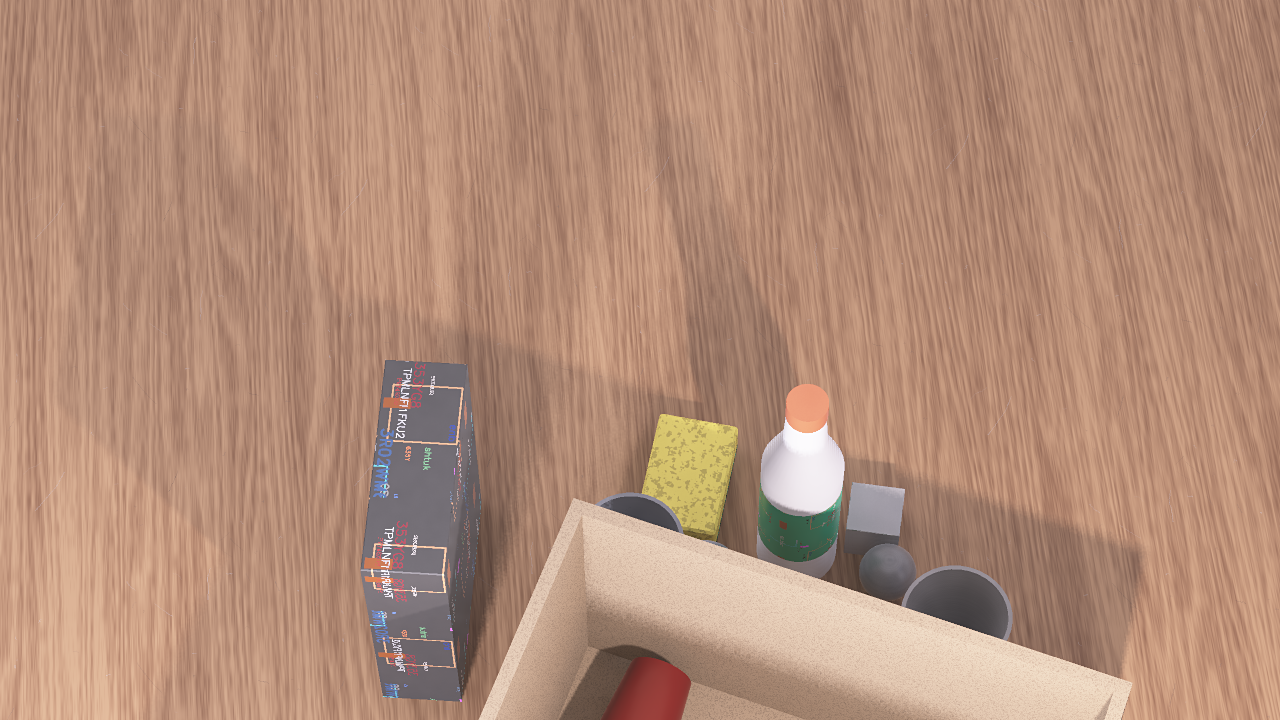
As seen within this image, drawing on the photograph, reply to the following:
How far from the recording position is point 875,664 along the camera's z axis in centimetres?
234.5

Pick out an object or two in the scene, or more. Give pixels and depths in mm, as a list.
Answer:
- ball (887, 572): 2487 mm
- sponge (692, 471): 2540 mm

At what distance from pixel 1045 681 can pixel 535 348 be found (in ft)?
1.815

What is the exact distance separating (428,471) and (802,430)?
0.859 ft

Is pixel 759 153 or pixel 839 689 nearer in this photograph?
pixel 839 689

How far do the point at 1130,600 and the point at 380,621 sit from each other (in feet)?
1.872

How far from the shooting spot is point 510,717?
2.288 meters

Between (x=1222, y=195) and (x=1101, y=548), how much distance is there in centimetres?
33.5

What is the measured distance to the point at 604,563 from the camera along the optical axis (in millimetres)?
2365

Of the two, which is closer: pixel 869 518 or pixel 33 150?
pixel 869 518

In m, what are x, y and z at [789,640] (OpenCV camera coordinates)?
(0.105, 0.197, 2.363)

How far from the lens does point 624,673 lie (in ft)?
8.167

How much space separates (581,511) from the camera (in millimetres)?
2312

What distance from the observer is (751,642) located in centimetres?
238.9

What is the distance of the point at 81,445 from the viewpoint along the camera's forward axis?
2.589 metres

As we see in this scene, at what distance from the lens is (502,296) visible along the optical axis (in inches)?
104.40

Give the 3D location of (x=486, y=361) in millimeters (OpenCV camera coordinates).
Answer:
(-120, 1, 2623)

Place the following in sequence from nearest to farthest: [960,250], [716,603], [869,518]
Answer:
[716,603], [869,518], [960,250]
